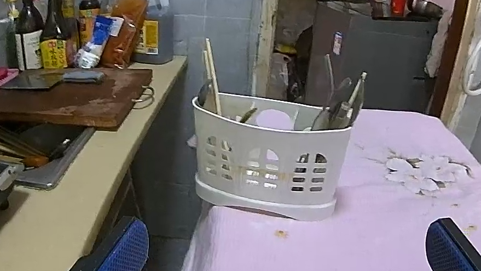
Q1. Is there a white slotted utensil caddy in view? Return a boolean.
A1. True

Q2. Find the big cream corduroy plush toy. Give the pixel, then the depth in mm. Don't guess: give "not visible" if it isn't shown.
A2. not visible

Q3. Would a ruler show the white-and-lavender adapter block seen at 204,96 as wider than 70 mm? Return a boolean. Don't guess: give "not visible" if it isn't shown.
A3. not visible

